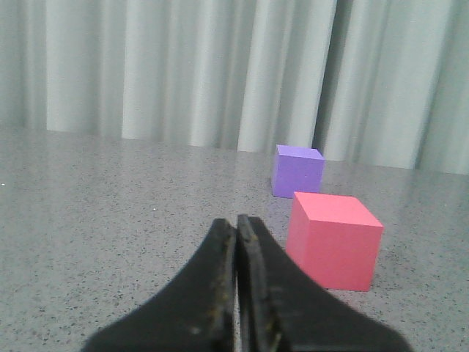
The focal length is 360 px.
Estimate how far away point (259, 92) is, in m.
0.700
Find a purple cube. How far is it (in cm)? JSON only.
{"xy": [297, 171], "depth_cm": 48.1}
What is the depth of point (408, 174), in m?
0.685
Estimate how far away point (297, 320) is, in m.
0.062
